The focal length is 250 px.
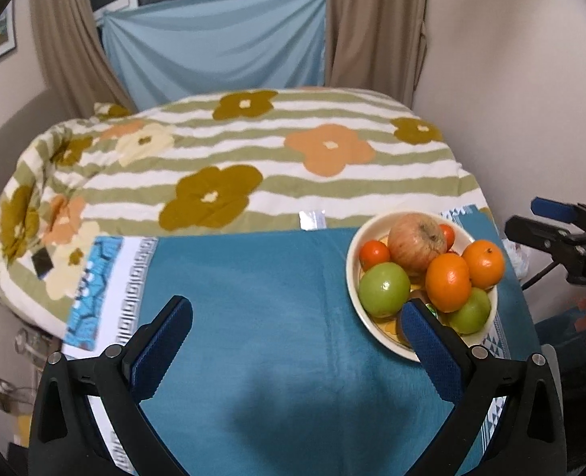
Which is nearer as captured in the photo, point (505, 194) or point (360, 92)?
point (505, 194)

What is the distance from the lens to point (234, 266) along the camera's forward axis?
29.7cm

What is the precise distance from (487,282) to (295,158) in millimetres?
620

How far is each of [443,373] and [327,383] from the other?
17.7 centimetres

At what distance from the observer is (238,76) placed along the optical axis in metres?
1.194

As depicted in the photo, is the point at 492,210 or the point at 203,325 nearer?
the point at 203,325

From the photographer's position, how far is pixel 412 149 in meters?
0.752

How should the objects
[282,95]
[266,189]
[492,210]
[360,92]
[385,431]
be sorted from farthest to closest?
1. [360,92]
2. [282,95]
3. [492,210]
4. [266,189]
5. [385,431]

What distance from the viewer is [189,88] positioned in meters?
1.186

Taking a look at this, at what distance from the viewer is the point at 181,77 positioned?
1.121 metres

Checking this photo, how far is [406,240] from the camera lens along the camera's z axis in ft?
0.783

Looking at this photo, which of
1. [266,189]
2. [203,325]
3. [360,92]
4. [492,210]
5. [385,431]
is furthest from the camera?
[360,92]

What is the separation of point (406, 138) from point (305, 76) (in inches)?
32.68

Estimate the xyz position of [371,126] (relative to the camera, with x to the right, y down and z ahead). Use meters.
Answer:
(0.298, -0.421, 0.839)

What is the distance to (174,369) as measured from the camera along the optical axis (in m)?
0.217

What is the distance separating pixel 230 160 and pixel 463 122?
38.50 inches

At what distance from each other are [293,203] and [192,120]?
2.123ft

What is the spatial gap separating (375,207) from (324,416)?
51.5cm

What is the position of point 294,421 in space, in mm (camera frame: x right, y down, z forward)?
(1, 176, 189)

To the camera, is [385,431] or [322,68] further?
[322,68]

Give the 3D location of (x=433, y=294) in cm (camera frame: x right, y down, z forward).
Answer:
(13.0, 5.4, 20.0)

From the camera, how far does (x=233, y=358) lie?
22.9 cm

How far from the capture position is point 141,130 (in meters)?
0.837
